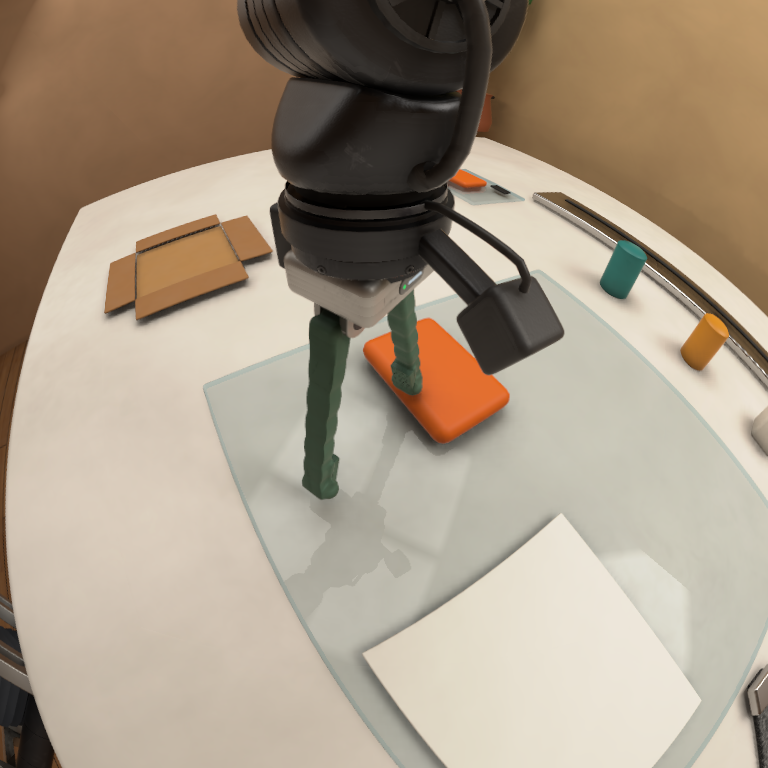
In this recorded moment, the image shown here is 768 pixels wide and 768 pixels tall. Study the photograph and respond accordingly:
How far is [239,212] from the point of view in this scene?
0.594 metres

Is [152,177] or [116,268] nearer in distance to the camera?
[116,268]

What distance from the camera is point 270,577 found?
0.736ft

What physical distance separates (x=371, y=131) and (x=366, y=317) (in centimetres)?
7.0

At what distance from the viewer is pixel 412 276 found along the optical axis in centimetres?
14.4

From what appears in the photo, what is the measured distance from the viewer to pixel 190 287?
41.4 centimetres

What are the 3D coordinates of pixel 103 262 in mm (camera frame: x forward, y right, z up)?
(484, -507, 219)

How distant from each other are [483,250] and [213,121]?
64.47 inches

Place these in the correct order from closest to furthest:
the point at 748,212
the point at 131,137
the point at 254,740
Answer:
the point at 254,740 → the point at 748,212 → the point at 131,137

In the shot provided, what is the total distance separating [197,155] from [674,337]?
199.1 centimetres

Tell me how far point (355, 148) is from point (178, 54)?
189.2cm

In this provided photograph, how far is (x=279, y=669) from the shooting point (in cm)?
18.1

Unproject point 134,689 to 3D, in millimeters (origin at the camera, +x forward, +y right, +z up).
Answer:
(147, -182, -222)

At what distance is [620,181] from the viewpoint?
111.7 cm

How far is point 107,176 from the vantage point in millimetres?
1158

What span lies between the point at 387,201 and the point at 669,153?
1570 mm

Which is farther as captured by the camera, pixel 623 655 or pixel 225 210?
pixel 225 210

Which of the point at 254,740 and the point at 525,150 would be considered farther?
the point at 525,150

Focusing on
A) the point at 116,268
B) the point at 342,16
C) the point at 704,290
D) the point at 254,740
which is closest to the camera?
the point at 342,16

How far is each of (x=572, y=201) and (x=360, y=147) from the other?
91.4cm

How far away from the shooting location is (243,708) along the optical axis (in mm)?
158

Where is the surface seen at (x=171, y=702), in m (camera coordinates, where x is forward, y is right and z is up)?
(0.149, -0.149, -0.224)

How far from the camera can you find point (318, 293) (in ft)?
0.462
